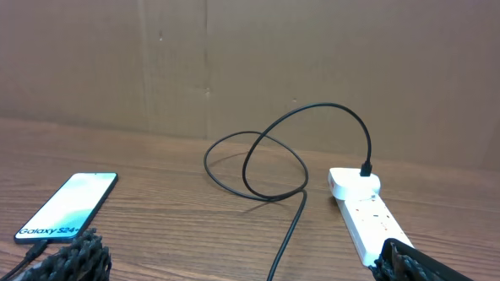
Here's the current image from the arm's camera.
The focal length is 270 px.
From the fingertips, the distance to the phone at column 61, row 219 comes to fourteen inches.
